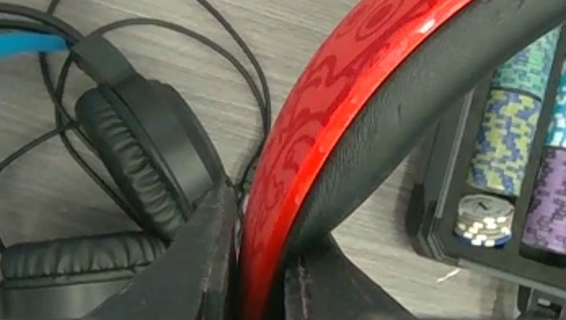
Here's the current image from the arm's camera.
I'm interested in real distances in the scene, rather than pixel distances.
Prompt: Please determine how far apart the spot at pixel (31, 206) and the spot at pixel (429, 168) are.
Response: 27.1 cm

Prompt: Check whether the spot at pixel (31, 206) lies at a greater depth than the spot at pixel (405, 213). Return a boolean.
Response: False

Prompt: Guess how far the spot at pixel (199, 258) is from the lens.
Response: 9.8 cm

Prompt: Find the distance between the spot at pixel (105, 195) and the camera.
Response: 46.5 cm

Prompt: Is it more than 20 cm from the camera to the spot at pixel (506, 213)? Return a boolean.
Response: True

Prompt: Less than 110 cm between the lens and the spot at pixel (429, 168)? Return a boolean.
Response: True

